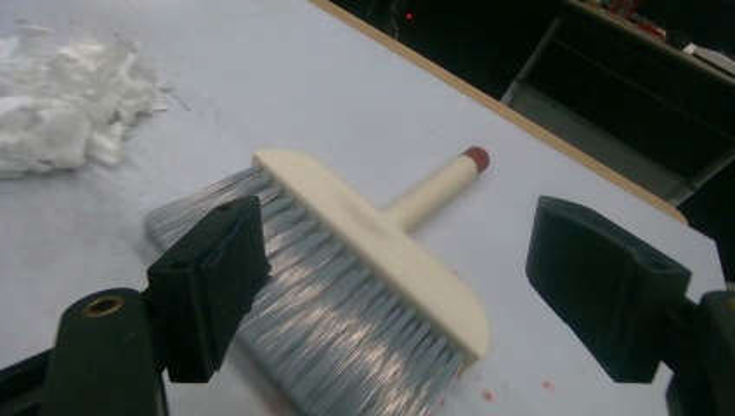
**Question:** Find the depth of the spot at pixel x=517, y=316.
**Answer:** 22.4 centimetres

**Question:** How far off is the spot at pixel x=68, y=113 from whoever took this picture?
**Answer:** 21.0 centimetres

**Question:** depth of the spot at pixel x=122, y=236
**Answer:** 17.5 centimetres

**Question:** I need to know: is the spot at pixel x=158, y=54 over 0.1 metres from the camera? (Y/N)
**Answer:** Y

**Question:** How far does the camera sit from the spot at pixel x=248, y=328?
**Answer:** 16.2 centimetres

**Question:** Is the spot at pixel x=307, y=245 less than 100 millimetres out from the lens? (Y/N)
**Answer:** N

